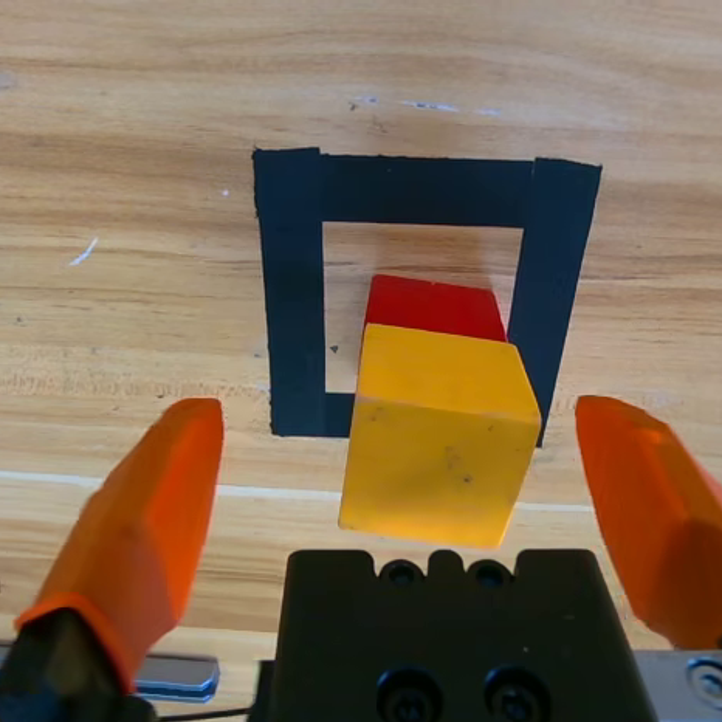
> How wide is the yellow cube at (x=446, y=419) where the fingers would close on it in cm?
4.0
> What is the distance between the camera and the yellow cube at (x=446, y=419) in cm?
13.0
